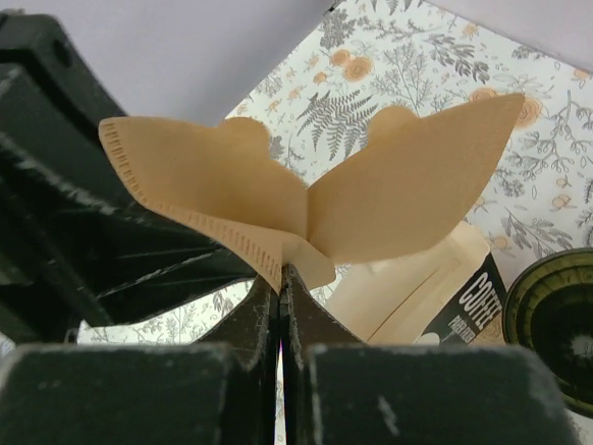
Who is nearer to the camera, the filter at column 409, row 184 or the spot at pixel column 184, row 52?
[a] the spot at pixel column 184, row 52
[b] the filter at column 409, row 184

[b]

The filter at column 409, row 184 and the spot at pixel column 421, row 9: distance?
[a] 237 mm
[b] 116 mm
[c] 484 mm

[c]

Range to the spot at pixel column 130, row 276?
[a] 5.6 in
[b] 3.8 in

[a]

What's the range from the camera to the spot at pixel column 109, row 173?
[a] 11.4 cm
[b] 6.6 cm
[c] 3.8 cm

[a]

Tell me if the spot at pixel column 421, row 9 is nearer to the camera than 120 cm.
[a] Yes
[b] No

[a]

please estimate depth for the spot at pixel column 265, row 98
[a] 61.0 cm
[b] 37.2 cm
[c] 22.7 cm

[a]

